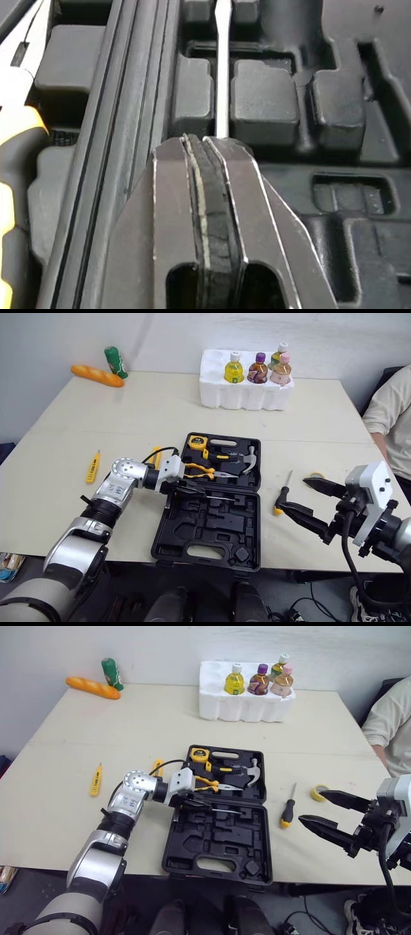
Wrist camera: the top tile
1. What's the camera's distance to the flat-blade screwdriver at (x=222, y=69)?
Somewhere near 13.5 cm.
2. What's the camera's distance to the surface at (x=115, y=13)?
Somewhere near 13.8 cm.
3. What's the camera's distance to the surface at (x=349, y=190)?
Somewhere near 12.8 cm.
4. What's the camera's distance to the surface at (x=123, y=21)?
Somewhere near 13.7 cm.
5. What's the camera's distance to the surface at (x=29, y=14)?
Somewhere near 14.2 cm.
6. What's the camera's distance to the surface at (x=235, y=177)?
Somewhere near 6.9 cm.
